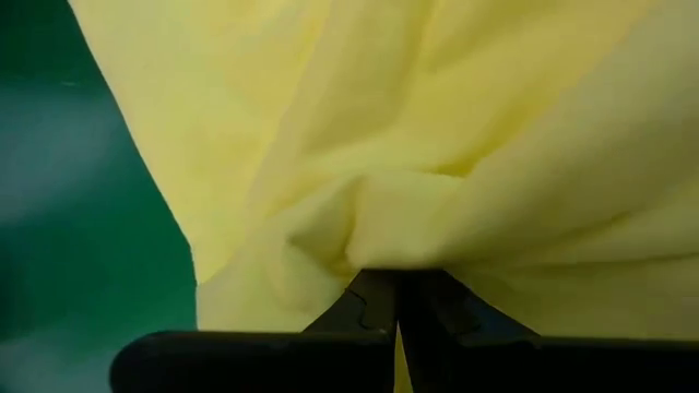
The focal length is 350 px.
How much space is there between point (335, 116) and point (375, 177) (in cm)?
2.2

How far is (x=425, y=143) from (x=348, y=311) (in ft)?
0.18

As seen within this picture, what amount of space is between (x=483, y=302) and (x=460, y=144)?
47 mm

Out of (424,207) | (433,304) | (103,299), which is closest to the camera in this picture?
(433,304)

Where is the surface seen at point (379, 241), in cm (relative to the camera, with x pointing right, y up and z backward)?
(0.8, -1.2, -10.1)

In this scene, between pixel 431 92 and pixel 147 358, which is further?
pixel 431 92

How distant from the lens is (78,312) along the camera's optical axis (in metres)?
0.19

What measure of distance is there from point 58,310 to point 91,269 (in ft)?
0.15

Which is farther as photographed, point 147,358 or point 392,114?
point 392,114

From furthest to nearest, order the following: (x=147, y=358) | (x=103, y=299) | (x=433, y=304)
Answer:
(x=103, y=299) > (x=433, y=304) > (x=147, y=358)

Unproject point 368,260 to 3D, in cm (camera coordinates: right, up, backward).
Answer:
(0.4, -1.7, -9.7)

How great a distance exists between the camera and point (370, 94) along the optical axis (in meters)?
0.10

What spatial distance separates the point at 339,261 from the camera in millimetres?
111

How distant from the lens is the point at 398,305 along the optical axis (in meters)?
0.08

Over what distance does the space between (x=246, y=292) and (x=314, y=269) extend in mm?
25

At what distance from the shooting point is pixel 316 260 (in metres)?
0.11

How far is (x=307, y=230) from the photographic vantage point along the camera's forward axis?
0.11 metres

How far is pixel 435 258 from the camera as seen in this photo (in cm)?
9.6

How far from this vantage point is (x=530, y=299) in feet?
0.33

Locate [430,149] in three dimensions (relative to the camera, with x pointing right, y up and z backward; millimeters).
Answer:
(22, 15, -101)

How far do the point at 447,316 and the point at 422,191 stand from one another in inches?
1.70

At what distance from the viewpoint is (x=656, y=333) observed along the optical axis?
0.09 meters

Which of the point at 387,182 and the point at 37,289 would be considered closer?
the point at 387,182
